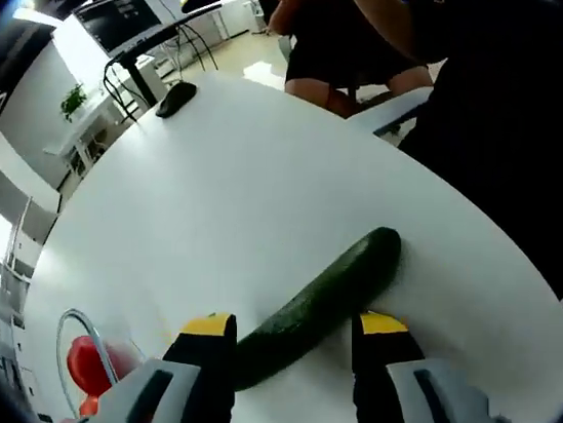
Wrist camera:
Q: I want the one farther from the camera, the point at (381, 192) or the point at (127, 256). Return JSON.
A: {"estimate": "point at (127, 256)"}
Q: How much depth separates the point at (259, 226) from the point at (163, 47)? (in cm) Return JSON.
A: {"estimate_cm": 241.3}
Q: What's the distance to the point at (248, 37) from the camera position? (in cm) Return JSON.
A: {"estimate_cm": 319.8}
Q: What is the distance between the point at (201, 160) and the point at (248, 37), measured point to point? (in cm) Return JSON.
A: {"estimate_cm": 449.9}
Q: Depth of the point at (201, 160) from the viewer? (in cm) Return JSON.
A: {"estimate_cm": 23.9}
Q: Give me the direct distance from the point at (163, 47) to the point at (259, 226). (in cm) Return JSON.
A: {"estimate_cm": 433.6}
